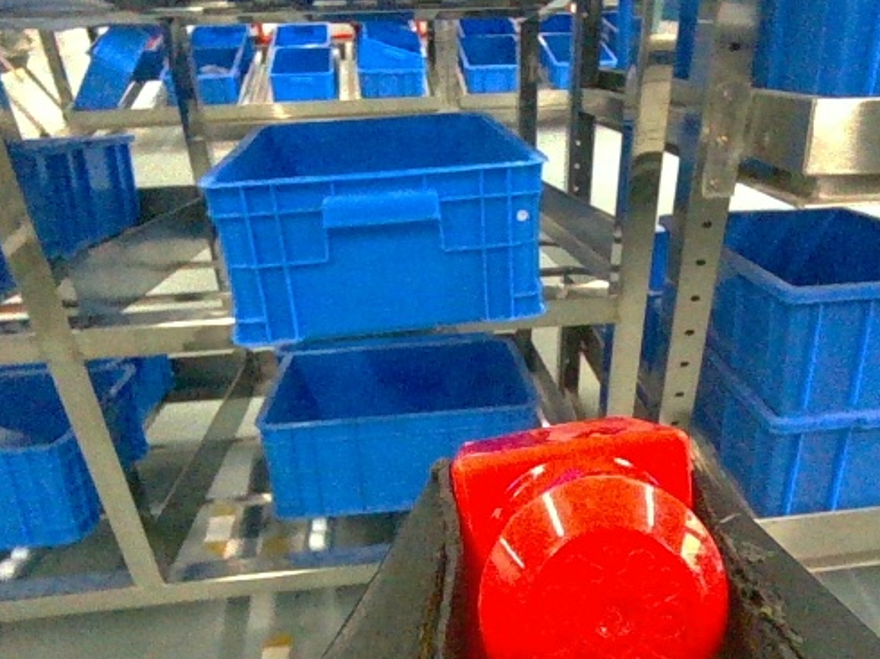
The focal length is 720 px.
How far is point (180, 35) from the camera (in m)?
1.293
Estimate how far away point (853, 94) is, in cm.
68.0
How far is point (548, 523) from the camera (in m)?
0.076
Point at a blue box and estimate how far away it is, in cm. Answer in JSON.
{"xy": [814, 462], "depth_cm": 95.2}
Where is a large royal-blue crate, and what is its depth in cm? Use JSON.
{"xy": [846, 309], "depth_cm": 85.6}
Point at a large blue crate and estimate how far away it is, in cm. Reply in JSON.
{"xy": [387, 223], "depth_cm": 66.8}
